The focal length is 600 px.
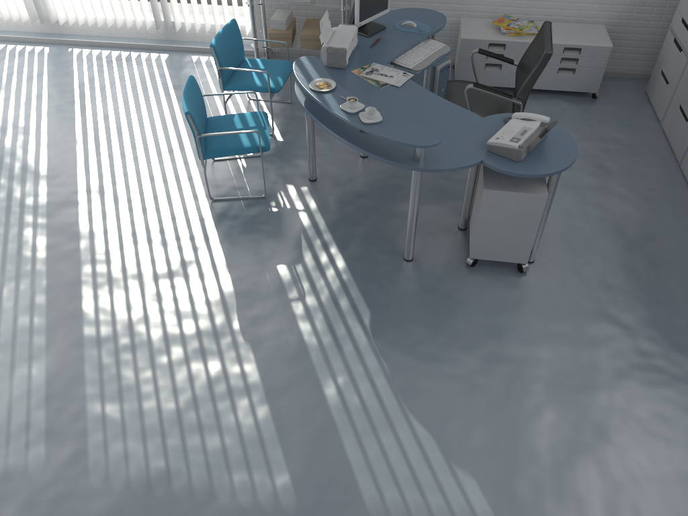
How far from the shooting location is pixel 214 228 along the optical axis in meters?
4.00

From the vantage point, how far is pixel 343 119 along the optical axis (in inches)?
130

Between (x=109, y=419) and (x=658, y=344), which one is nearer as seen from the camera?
(x=109, y=419)

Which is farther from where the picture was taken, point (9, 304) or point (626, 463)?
point (9, 304)

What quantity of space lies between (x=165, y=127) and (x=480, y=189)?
2.74m

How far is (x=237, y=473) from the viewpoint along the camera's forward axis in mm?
2764

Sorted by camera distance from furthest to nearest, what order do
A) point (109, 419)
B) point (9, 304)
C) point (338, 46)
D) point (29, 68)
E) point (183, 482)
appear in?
1. point (29, 68)
2. point (338, 46)
3. point (9, 304)
4. point (109, 419)
5. point (183, 482)

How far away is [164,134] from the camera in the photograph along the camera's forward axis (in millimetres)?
4815

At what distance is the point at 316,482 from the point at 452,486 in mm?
623

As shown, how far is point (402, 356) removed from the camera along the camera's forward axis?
3.24 m

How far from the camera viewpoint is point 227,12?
5.74 metres

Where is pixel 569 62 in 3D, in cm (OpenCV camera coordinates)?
(190, -165, 503)

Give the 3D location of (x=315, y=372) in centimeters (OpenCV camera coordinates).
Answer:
(-15, 61, 317)

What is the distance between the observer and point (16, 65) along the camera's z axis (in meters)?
5.68

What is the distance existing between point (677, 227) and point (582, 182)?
70cm

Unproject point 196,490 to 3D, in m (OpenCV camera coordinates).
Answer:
(-0.67, 1.06, 2.70)

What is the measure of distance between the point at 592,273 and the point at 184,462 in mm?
2606

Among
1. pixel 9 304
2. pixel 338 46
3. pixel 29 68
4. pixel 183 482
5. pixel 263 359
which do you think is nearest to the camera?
pixel 183 482

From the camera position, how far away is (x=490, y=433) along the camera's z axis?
2907 mm

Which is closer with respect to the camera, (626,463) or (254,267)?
(626,463)

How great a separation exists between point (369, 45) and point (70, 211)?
241 centimetres

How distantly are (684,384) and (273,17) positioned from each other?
4.22 meters

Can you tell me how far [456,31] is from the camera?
17.8 ft
